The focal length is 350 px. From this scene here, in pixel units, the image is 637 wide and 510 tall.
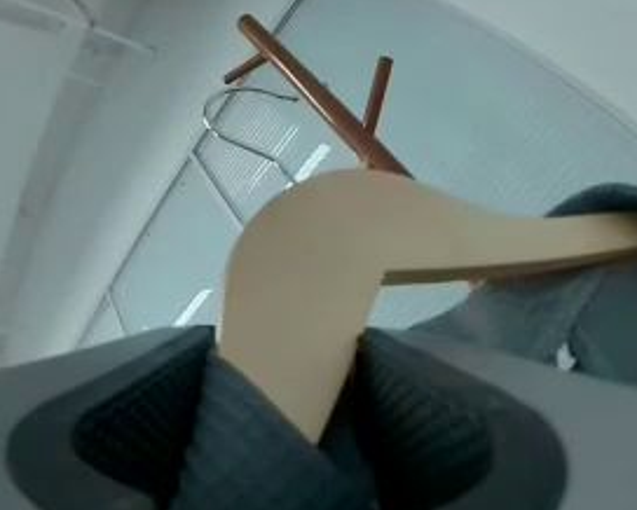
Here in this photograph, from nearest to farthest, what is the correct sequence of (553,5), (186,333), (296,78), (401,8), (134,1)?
1. (186,333)
2. (296,78)
3. (553,5)
4. (401,8)
5. (134,1)

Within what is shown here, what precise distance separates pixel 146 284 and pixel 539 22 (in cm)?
162.8

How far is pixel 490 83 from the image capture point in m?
0.764

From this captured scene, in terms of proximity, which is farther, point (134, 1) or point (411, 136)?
point (134, 1)

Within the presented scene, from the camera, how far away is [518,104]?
74.3cm

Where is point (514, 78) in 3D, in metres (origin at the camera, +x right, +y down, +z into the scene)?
(0.490, -0.401, 0.737)

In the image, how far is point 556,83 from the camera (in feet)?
2.276

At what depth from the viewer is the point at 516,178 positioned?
774mm

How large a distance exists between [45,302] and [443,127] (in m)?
2.411

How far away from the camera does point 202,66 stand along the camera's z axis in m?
1.184

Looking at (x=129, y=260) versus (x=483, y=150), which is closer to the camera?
(x=483, y=150)

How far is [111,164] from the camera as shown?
1.499 meters

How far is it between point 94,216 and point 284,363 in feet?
6.092

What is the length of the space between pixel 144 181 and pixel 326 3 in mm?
1036

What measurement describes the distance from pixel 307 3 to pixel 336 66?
10.75 inches

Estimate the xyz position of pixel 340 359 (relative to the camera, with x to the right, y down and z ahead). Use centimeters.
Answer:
(0.7, 3.3, 11.4)

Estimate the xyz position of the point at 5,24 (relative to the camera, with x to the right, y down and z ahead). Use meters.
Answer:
(-1.376, -0.920, 0.968)

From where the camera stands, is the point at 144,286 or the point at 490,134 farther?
the point at 144,286

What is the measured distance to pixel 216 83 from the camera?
1158 millimetres

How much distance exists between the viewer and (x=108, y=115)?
150.0 cm

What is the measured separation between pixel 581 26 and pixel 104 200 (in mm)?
1940

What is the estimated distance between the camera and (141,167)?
54.44 inches

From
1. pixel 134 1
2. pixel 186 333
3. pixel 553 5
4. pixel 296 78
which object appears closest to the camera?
pixel 186 333
